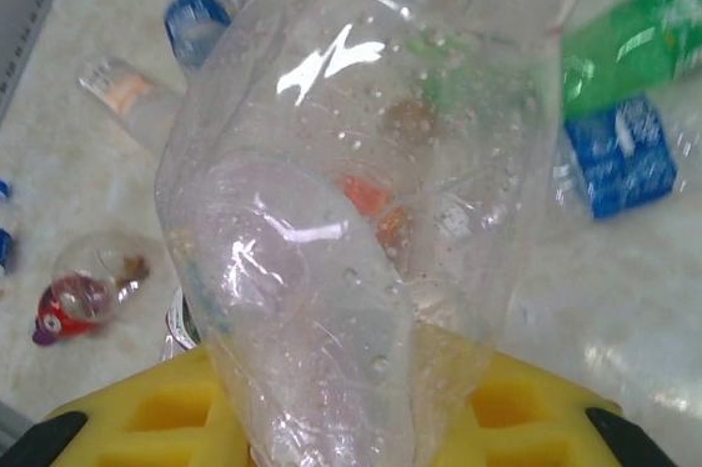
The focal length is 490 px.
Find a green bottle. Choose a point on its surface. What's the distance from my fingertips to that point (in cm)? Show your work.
Where the fingertips would meet: pixel (327, 358), depth ≈ 9.3 cm
Green bottle: pixel (663, 33), depth ≈ 28.7 cm
Ahead = object depth - fingertip depth = 28.7 - 9.3 = 19.4 cm
Right of the fingertips ≈ 20.0 cm
Down from the fingertips ≈ -11.8 cm
Total distance = sqrt(ahead^2 + right^2 + down^2) = sqrt(19.4^2 + 20.0^2 + (-11.8)^2) = 30.3 cm
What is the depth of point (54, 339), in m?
0.463
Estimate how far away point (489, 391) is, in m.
0.069
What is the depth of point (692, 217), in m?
0.303
